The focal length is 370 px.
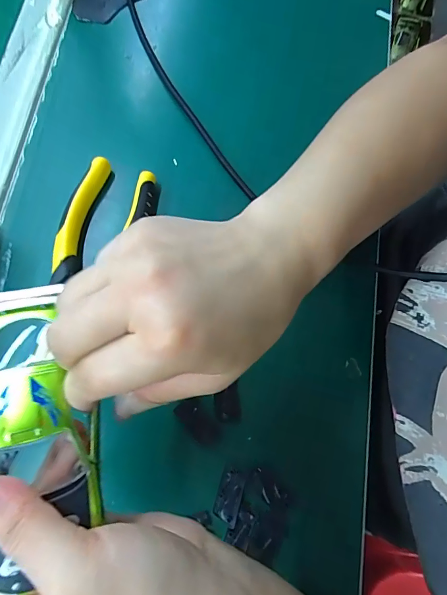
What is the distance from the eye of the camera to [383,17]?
342mm

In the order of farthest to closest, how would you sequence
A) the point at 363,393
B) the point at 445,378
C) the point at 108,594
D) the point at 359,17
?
the point at 359,17 > the point at 363,393 > the point at 445,378 > the point at 108,594

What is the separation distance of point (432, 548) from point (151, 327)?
213 millimetres

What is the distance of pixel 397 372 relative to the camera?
25.4 centimetres

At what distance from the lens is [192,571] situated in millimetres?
159

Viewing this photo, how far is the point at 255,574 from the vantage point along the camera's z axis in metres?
0.189

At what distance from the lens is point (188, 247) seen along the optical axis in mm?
153

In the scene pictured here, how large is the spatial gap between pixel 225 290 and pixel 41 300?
102 mm

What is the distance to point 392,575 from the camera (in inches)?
20.58

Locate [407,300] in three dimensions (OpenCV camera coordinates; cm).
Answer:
(12.4, 0.1, 25.1)

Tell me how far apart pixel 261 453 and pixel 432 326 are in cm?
14.1

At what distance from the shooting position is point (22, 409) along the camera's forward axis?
0.161 meters

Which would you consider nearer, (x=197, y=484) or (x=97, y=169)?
(x=197, y=484)

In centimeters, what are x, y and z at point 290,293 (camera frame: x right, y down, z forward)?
(3.0, -0.2, 16.9)

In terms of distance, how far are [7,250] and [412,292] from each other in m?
0.293

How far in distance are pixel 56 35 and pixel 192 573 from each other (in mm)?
402

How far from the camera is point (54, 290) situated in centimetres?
18.9

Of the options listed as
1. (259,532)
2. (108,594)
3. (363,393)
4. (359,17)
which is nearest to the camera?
(108,594)

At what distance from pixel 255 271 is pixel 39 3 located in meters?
0.351

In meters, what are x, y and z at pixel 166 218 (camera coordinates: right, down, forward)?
(-0.027, -0.037, 0.171)

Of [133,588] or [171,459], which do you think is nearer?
[133,588]

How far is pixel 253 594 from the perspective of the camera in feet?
0.571

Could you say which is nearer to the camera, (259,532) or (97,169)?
(259,532)
